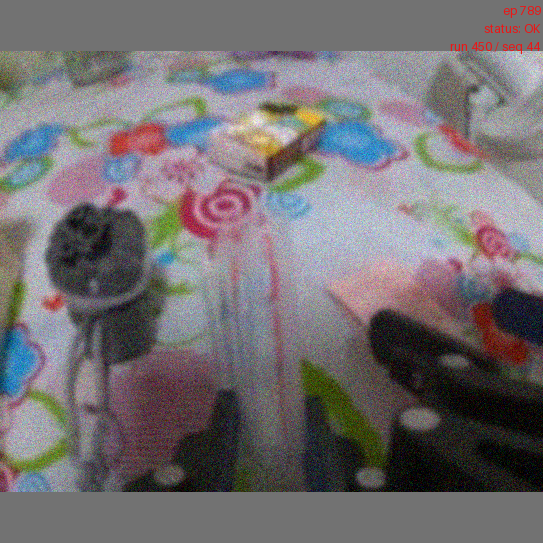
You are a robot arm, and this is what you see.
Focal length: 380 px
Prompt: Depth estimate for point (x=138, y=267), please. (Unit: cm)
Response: 12.7

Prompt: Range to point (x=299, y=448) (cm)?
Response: 11.5

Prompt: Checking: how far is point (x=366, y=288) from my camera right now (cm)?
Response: 17.8

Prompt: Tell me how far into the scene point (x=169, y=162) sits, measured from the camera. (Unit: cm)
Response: 25.6

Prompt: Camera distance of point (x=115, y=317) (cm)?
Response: 13.1

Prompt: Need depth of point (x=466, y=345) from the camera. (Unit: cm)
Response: 9.2

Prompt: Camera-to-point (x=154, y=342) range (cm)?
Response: 15.7

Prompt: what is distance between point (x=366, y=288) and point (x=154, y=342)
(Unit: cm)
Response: 10.0

